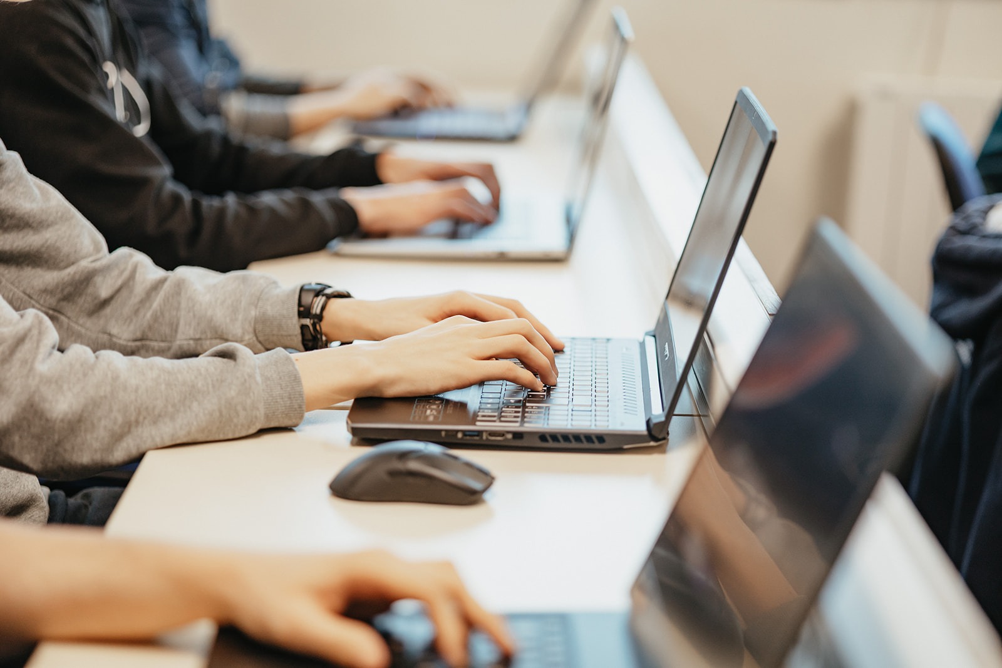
- distant one of the wireless computer mouse, the black wristwatch: The black wristwatch
- distance from camera to the laptop lid at (709, 250): 95.4 centimeters
- the wireless computer mouse at (413, 475) / point (59, 555) distance: 24.0 centimeters
- farther-by point (353, 243) vs point (578, 412): 37.5 centimeters
- range to the laptop at (606, 367): 104.5 centimeters
- the sleeve cuff at (280, 390) compared to point (59, 555), nearer: Point (59, 555)
